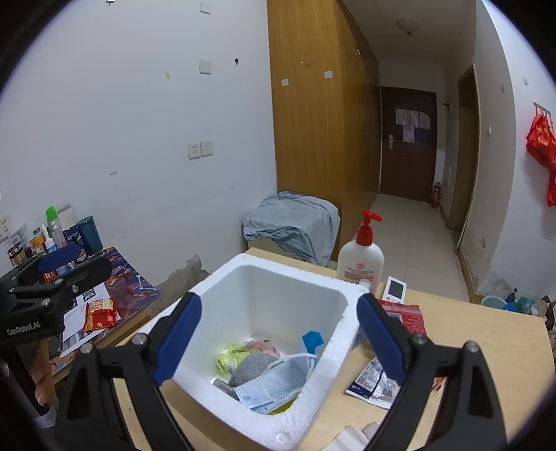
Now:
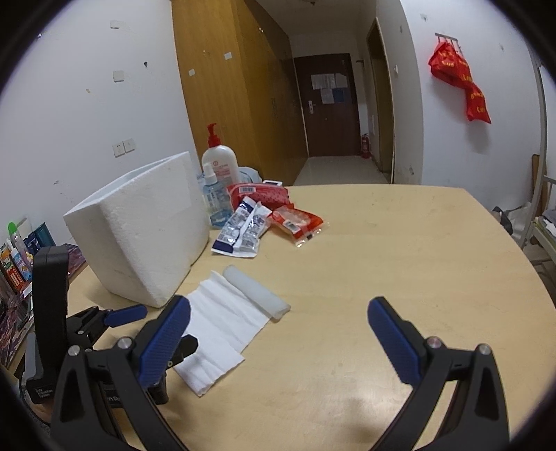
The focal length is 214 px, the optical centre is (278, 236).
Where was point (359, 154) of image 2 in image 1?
[428, 201]
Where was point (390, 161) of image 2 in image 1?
[461, 221]
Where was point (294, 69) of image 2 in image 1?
[380, 98]
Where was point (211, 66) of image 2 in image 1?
[307, 81]
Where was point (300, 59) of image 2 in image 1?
[387, 88]
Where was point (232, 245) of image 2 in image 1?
[372, 391]
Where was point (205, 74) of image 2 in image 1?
[300, 88]
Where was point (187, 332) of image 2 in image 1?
out of view
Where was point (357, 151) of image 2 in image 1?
[427, 198]
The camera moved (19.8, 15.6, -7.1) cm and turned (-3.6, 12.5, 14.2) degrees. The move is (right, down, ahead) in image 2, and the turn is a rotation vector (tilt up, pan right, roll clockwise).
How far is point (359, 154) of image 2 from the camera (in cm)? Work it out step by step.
Match in image 1: (428, 201)
Lens distortion: too large to triangulate
Depth ≈ 365.6 cm
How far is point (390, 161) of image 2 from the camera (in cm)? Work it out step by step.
Match in image 1: (461, 221)
Lens distortion: too large to triangulate
Depth ≈ 252.0 cm
